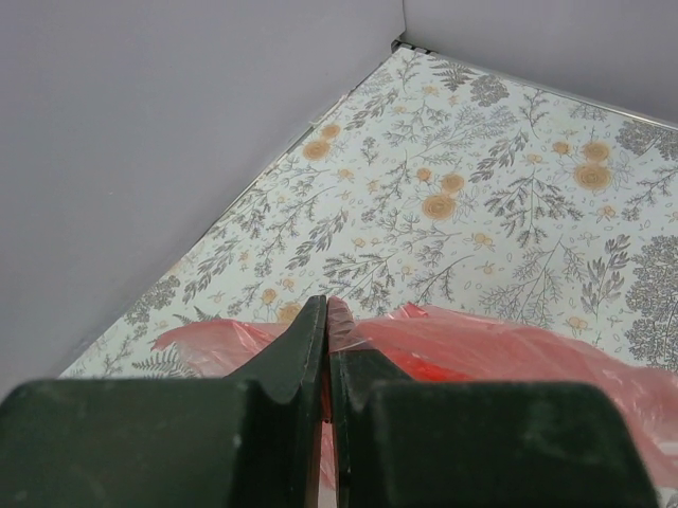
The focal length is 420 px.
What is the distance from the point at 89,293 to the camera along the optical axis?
495 mm

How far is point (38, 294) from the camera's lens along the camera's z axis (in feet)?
1.467

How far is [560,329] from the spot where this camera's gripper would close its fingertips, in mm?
351

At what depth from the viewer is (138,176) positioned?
0.472 m

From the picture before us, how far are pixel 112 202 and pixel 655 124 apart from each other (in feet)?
2.157

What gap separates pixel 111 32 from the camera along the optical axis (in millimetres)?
383

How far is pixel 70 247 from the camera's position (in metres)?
0.450

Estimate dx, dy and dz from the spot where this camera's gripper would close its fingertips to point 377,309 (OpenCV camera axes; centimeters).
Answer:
(5.3, 3.9, 31.0)

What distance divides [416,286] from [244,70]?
0.337 m

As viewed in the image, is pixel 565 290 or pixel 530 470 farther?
pixel 565 290

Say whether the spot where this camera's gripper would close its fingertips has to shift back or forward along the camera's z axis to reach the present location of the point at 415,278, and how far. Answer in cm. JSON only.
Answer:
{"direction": "forward", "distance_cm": 32.0}

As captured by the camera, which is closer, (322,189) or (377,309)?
(377,309)

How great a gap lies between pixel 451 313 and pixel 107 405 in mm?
425

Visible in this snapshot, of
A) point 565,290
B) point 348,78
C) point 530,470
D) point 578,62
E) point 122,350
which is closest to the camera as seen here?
point 530,470

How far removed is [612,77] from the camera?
21.34 inches

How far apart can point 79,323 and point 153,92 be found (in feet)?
0.947

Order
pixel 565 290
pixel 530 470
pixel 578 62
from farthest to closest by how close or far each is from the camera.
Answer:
pixel 578 62
pixel 565 290
pixel 530 470

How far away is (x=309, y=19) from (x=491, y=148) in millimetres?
297

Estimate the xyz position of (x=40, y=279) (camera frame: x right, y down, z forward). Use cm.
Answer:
(-31.2, 2.4, 44.2)

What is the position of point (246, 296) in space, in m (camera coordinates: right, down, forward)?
(-0.102, 0.047, 0.502)

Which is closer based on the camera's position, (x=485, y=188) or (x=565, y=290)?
(x=565, y=290)

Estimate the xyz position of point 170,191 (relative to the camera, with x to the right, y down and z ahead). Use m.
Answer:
(-0.200, -0.083, 0.515)

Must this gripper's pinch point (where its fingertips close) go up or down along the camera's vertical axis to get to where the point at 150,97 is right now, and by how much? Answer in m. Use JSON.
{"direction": "up", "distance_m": 0.189}

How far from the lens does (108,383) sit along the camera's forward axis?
3.4cm

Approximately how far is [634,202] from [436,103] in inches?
11.23

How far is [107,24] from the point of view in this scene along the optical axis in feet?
1.238

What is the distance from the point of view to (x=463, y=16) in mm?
621
